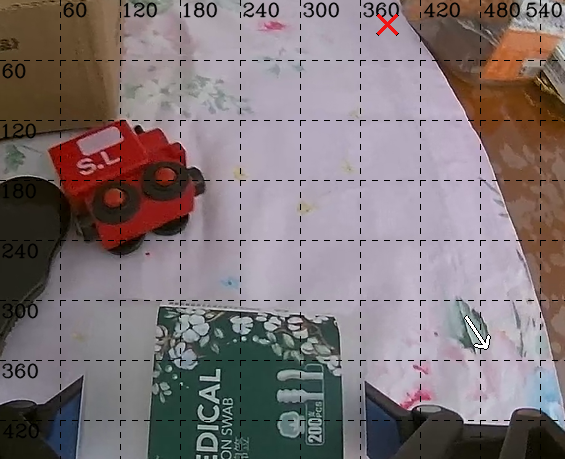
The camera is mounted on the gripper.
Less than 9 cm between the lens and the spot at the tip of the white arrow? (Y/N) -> N
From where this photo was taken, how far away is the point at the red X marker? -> ~30.5 cm
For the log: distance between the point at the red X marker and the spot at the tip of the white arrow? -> ~23.0 cm
